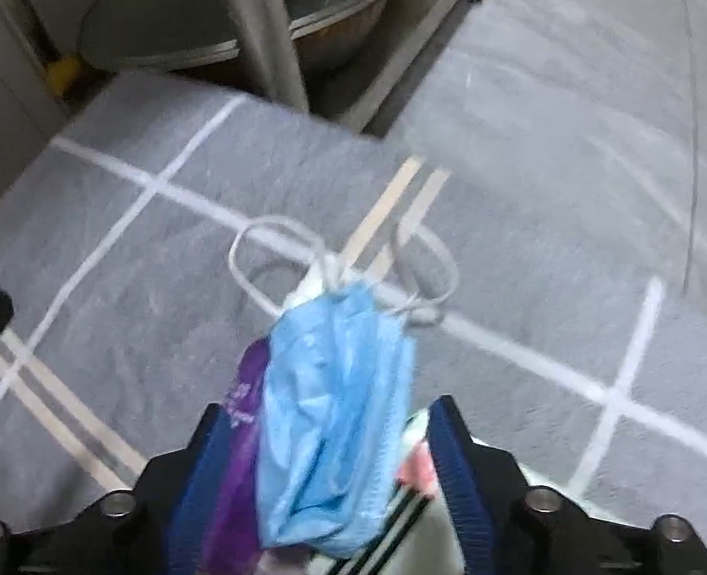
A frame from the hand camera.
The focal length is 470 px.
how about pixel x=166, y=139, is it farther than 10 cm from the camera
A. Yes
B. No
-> A
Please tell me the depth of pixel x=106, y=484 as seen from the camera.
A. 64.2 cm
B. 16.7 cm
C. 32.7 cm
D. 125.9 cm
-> B
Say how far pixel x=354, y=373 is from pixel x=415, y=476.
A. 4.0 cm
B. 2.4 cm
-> A
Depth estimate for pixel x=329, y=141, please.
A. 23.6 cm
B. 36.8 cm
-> A
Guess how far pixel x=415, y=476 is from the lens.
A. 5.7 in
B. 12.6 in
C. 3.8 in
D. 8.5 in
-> A
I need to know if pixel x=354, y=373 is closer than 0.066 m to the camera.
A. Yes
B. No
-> B
